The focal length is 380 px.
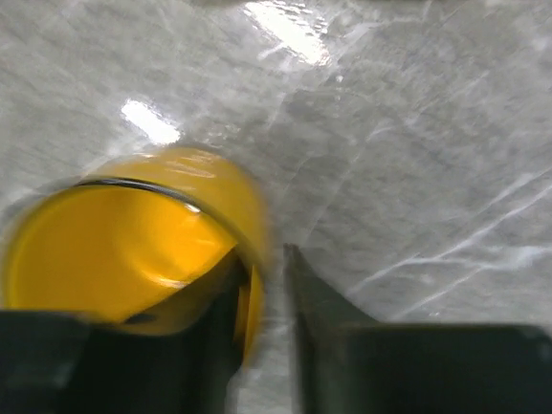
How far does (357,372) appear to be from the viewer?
0.03 meters

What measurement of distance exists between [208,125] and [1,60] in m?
0.10

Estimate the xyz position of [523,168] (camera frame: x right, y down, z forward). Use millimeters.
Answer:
(129, -20, 191)

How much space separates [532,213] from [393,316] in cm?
9.4

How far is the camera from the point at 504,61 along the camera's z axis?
176 millimetres

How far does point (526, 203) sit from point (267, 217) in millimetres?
139

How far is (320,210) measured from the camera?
0.654ft

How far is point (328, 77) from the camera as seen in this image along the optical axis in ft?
0.59

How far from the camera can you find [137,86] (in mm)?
183

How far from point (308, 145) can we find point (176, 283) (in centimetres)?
10.1

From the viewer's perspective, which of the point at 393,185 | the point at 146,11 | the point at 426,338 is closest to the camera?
the point at 426,338

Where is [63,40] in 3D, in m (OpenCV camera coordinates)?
(-0.101, -0.079, 0.177)

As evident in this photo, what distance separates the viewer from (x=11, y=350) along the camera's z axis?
3.3 cm

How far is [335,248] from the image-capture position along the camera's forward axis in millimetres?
205

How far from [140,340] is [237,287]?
0.06 m

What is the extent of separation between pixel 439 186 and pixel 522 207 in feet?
0.16

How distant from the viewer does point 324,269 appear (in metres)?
0.21

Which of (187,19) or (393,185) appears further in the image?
(393,185)

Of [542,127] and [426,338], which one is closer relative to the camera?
[426,338]

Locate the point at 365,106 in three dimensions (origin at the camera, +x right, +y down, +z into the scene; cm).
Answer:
(4.4, -4.9, 18.3)

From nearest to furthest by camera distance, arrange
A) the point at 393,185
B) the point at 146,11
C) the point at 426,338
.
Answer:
the point at 426,338 → the point at 146,11 → the point at 393,185

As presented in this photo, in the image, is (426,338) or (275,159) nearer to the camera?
(426,338)

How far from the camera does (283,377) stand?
0.758 ft
